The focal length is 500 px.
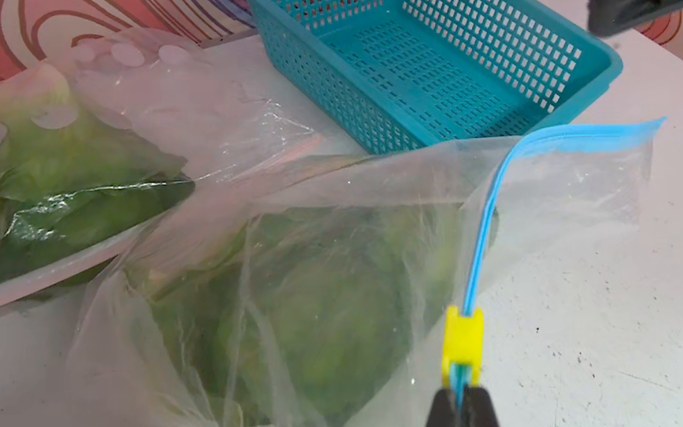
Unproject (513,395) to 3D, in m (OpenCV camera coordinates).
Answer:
(0.126, 0.122, 0.363)

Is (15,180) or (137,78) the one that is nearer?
(15,180)

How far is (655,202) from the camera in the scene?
18.62 inches

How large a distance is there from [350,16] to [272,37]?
15.7 cm

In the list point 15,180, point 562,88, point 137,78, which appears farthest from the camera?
point 562,88

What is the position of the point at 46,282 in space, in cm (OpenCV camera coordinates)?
(-16.6, 3.3, 35.0)

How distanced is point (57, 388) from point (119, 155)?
0.137 metres

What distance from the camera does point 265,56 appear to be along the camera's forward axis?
0.584 metres

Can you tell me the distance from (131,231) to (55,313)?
84 millimetres

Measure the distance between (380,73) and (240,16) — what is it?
19.2 centimetres

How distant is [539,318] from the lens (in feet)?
1.305

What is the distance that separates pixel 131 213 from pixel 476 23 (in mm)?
412

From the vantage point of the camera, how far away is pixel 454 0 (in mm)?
578

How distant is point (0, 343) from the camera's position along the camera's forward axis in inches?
15.37

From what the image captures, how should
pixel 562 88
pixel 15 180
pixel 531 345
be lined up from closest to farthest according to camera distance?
pixel 15 180, pixel 531 345, pixel 562 88

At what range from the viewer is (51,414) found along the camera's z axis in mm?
363

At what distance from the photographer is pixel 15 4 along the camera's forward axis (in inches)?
20.08

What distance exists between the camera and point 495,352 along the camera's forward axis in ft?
1.263

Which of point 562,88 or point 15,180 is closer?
point 15,180

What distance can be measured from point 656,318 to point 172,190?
39.3 cm

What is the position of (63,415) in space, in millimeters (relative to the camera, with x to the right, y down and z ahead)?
(-157, 108, 363)

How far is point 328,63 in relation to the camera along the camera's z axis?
426 millimetres

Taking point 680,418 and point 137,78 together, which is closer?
point 680,418
